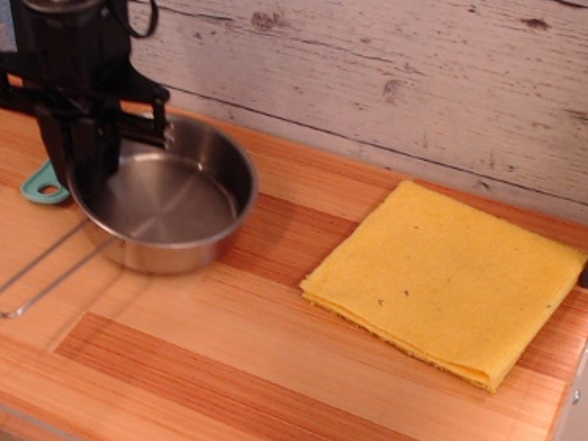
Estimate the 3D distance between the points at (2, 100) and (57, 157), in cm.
4.2
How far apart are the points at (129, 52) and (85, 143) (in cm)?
5.2
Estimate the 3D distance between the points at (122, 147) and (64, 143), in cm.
3.1
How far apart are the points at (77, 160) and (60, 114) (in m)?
0.034
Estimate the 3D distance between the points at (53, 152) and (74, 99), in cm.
2.9
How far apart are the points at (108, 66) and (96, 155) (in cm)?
4.5
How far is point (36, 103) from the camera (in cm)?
47.9
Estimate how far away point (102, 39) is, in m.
0.461
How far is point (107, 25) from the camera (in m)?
0.461
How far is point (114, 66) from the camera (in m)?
0.475
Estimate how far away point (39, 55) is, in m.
0.459
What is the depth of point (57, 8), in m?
0.428
